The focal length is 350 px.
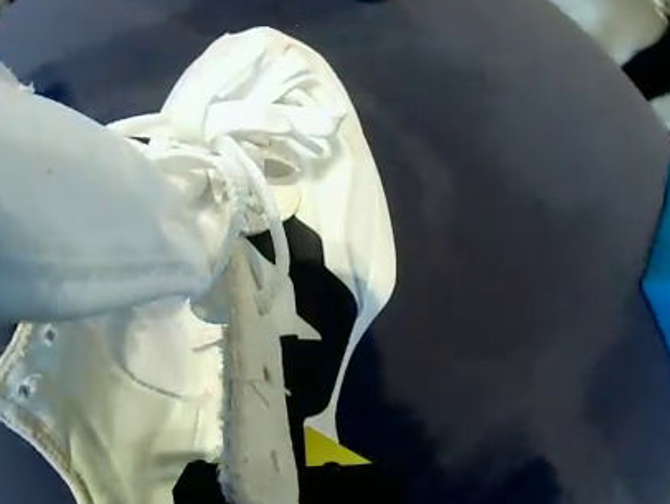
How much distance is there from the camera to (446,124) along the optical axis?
0.266 m

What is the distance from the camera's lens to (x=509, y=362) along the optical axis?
0.226 meters

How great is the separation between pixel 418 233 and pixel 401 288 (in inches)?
1.61

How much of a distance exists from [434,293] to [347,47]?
0.225m

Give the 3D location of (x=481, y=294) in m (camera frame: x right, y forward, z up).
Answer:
(0.107, 0.236, -0.028)

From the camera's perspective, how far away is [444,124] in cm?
26.6

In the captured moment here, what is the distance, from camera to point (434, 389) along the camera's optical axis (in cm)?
21.7

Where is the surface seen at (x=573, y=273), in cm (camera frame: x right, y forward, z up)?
(20.7, 24.9, -1.0)

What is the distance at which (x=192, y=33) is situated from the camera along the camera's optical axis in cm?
27.2

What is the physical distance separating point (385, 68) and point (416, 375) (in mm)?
249

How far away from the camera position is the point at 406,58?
28.0cm

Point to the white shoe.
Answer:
(136, 374)

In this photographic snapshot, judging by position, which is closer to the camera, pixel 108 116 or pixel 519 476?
pixel 519 476

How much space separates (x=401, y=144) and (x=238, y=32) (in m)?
0.188

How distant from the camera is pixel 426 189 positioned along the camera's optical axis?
0.250 metres

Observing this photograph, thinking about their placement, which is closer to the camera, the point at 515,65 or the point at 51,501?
the point at 51,501

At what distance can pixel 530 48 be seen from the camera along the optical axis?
31.0 cm
